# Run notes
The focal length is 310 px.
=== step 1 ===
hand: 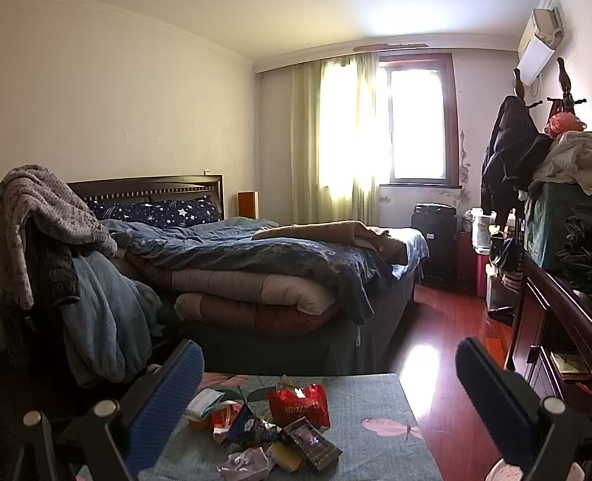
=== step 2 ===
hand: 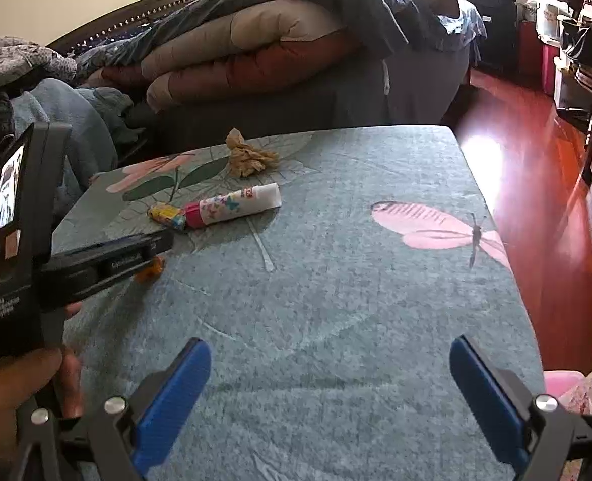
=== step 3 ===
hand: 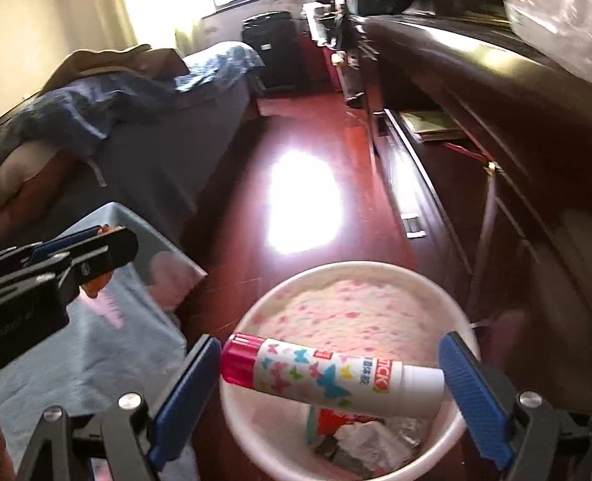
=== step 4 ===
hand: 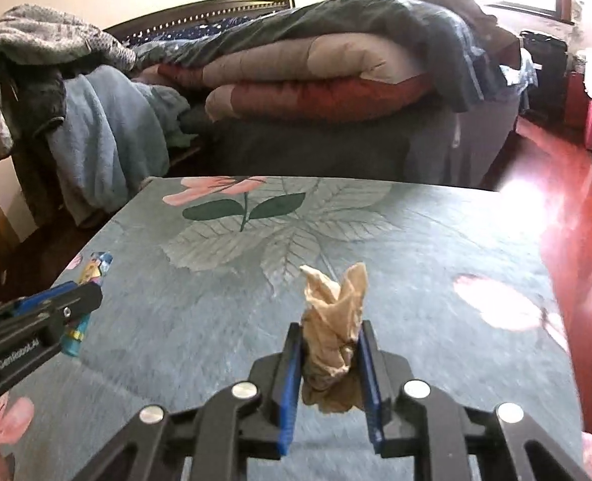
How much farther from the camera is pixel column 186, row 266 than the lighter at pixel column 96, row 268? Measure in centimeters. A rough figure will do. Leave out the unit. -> 12
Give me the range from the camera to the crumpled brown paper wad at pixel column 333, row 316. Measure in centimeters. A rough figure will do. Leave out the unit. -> 11
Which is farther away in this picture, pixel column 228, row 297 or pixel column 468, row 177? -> pixel column 468, row 177
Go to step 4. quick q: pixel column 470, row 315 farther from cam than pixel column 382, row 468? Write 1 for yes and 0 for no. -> 1
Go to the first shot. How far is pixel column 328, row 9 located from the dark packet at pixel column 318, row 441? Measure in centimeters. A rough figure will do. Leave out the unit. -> 314
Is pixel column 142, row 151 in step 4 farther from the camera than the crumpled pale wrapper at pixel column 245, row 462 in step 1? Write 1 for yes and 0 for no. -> 1
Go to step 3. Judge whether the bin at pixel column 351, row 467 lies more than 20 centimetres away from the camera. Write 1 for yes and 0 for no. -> 1
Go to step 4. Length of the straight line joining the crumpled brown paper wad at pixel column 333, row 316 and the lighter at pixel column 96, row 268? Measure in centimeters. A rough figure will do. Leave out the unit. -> 17
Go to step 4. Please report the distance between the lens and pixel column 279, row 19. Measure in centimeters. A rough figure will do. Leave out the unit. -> 54
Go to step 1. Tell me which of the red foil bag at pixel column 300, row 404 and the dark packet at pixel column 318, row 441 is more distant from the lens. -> red foil bag
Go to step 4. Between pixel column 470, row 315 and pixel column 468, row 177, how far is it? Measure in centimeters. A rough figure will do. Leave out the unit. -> 71
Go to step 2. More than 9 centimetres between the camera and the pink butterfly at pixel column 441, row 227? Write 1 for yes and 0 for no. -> 1
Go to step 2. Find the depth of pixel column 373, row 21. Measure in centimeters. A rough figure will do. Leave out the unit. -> 38
